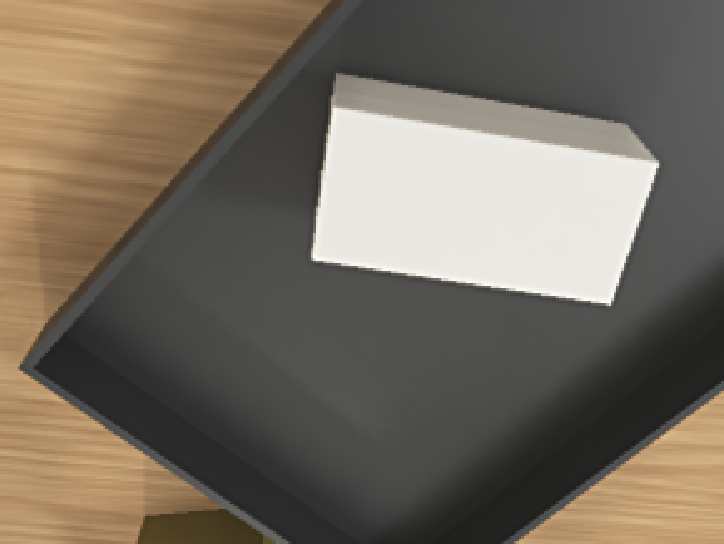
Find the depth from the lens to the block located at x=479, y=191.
The camera sees the block located at x=479, y=191 at a depth of 22.1cm.
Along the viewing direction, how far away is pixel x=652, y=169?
The camera sees pixel x=652, y=169 at a depth of 21.8cm.
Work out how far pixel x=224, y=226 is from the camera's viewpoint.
Pixel x=224, y=226 has a depth from the camera of 26.0cm.
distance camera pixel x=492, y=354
Pixel x=492, y=354 has a depth from the camera of 27.7cm.
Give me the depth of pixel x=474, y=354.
From the look of it, pixel x=474, y=354 is 27.7cm from the camera.
